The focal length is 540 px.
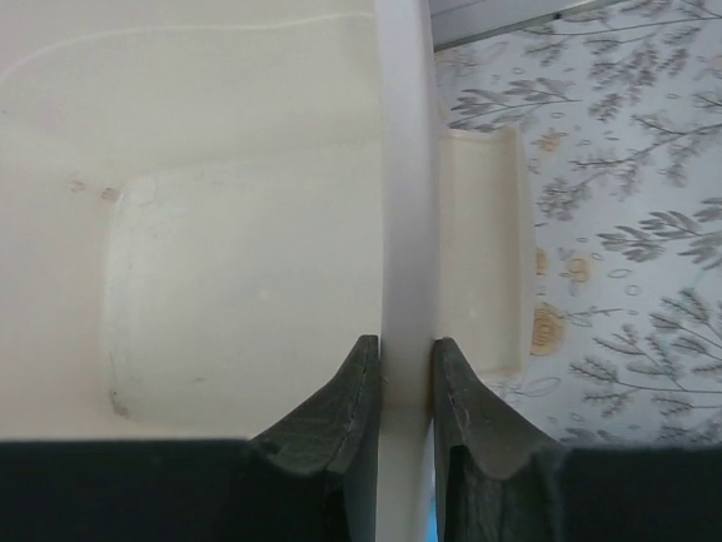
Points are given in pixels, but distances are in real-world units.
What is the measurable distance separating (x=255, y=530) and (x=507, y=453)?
0.043 m

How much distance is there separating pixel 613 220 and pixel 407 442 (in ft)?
0.696

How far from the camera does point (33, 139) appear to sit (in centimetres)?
34.4

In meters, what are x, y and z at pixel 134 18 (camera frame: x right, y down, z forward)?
(-0.101, -0.114, 0.255)

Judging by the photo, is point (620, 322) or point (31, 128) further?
point (31, 128)

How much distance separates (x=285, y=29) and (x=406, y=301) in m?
0.169

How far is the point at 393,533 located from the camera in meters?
0.128

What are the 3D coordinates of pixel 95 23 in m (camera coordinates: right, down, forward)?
(-0.121, -0.114, 0.261)

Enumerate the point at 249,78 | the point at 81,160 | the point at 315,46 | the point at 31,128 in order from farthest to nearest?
1. the point at 81,160
2. the point at 31,128
3. the point at 249,78
4. the point at 315,46

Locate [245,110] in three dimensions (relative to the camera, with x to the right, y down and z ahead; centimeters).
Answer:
(-6.3, -8.9, 31.0)

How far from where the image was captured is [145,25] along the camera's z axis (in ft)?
0.849

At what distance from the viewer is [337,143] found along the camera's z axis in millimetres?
331

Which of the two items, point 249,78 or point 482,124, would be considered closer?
point 249,78

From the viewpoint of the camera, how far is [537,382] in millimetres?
291

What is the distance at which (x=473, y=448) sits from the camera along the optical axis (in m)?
0.072

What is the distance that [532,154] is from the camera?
306mm

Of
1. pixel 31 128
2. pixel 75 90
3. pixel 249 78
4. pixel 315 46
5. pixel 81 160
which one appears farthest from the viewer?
pixel 81 160

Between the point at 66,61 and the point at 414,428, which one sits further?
the point at 66,61

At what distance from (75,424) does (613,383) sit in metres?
0.323

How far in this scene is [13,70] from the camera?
0.294m

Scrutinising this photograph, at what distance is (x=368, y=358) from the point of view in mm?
124

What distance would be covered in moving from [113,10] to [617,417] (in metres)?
0.312

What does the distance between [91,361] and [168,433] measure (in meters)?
0.081
